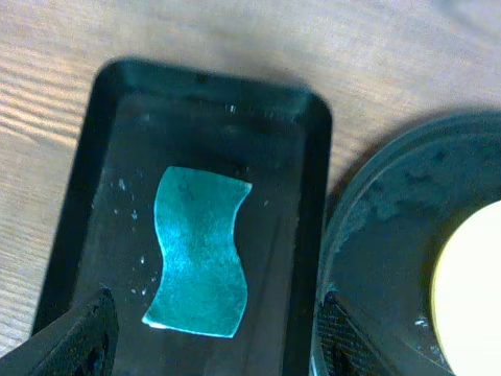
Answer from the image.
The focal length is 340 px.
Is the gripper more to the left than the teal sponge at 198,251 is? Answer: No.
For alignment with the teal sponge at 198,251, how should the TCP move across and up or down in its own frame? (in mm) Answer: Left by 14 millimeters, then down by 74 millimeters.
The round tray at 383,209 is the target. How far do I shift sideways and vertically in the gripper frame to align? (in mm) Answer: Right by 141 millimeters, then down by 71 millimeters.
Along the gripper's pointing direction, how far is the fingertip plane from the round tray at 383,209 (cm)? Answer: 18.1 centimeters.
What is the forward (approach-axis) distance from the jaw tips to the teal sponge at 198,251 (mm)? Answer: 126 millimeters.
